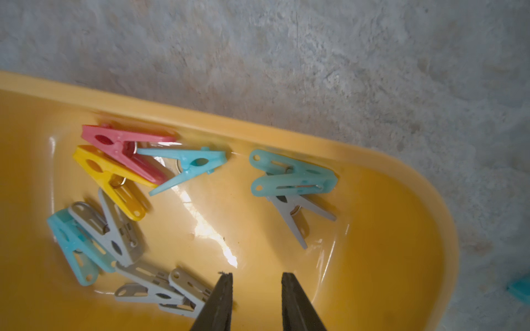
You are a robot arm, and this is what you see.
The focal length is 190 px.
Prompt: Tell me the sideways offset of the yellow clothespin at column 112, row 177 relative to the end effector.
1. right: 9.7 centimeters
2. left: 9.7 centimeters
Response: 2.

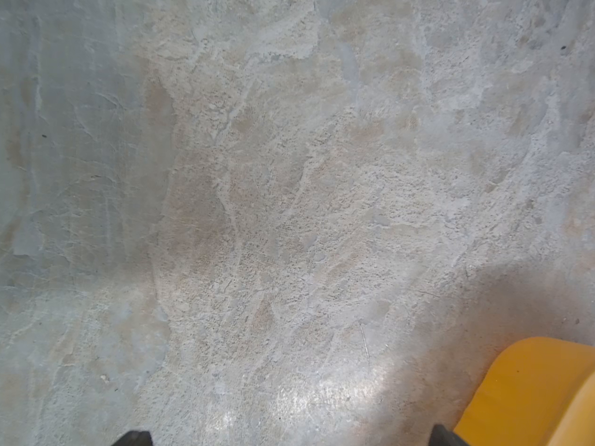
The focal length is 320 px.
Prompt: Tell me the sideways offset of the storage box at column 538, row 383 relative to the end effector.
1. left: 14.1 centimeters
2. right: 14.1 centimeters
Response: 2.

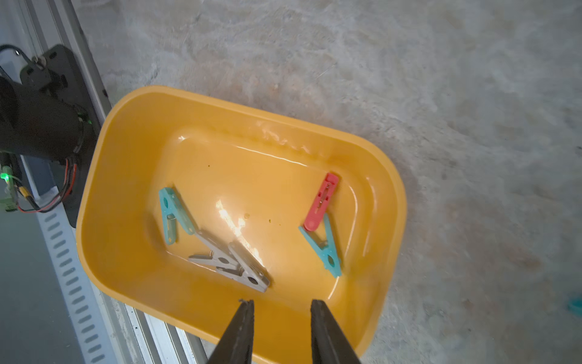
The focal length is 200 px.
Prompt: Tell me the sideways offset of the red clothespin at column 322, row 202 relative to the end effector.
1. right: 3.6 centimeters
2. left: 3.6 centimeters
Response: 1.

